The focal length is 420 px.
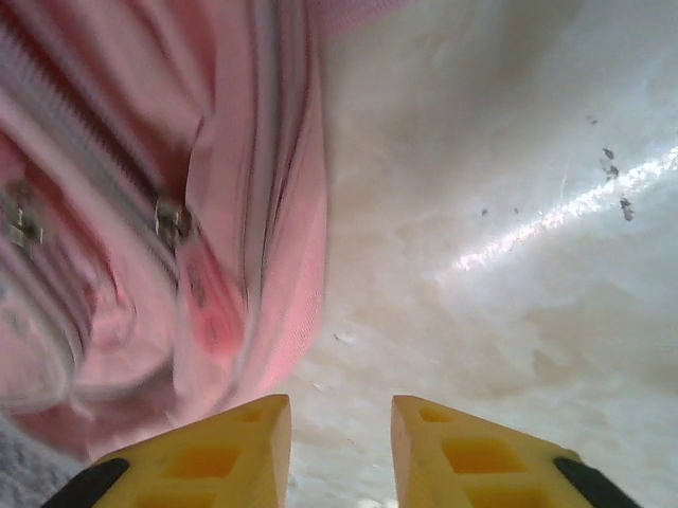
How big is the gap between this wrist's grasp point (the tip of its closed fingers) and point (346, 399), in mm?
130

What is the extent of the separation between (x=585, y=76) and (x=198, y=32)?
9.4 centimetres

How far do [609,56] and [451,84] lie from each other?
0.104ft

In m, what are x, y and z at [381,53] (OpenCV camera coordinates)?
(0.010, -0.049, 0.100)

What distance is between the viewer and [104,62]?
122 mm

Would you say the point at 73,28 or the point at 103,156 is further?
the point at 103,156

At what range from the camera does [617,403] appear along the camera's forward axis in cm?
14.4

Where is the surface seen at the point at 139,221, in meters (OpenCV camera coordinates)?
(-0.076, -0.014, 0.159)

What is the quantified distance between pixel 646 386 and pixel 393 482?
178 mm

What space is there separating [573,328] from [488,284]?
0.098ft

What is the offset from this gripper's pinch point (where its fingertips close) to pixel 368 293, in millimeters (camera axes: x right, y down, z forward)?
(10, -22, 64)

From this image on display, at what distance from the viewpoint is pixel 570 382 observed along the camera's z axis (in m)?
0.146

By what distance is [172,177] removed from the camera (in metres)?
0.147

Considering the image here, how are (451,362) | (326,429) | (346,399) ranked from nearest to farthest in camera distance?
(451,362) → (346,399) → (326,429)

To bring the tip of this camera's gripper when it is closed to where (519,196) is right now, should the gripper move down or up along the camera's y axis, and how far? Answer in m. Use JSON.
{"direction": "up", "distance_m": 0.052}

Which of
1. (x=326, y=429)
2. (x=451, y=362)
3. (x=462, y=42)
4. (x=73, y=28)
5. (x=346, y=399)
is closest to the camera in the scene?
(x=462, y=42)

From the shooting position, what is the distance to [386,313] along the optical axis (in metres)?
0.161

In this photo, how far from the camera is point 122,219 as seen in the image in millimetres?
158

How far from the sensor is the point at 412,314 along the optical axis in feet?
0.509

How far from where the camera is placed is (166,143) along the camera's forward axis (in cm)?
13.8

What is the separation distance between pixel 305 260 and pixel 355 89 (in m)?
0.066

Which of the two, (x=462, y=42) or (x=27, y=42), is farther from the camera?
(x=27, y=42)

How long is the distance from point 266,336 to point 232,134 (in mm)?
95

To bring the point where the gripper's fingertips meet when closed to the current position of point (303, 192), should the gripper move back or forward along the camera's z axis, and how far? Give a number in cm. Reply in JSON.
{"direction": "forward", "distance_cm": 4.0}

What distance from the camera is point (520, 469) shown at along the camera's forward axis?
0.206 ft

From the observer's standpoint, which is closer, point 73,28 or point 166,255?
point 73,28

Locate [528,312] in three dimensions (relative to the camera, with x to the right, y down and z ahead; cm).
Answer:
(6.1, 1.7, 13.3)
